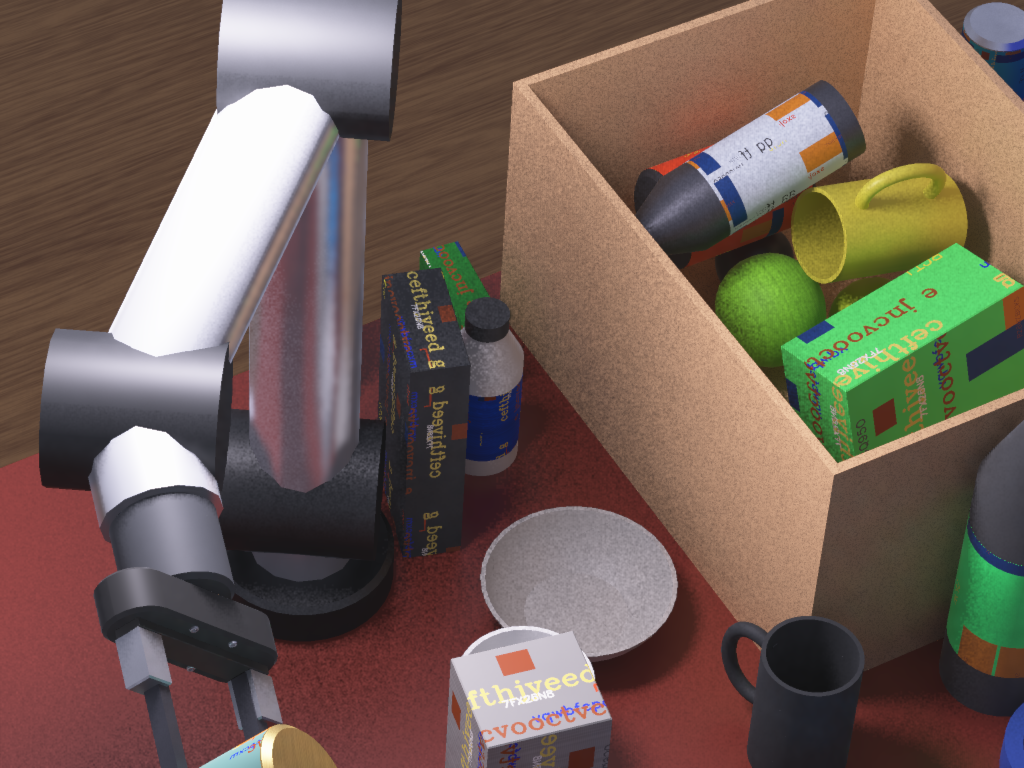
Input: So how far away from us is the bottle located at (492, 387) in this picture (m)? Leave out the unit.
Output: 2.55
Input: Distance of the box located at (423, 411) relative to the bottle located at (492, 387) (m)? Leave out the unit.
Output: 0.11
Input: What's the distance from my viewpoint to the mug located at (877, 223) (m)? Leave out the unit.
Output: 2.59
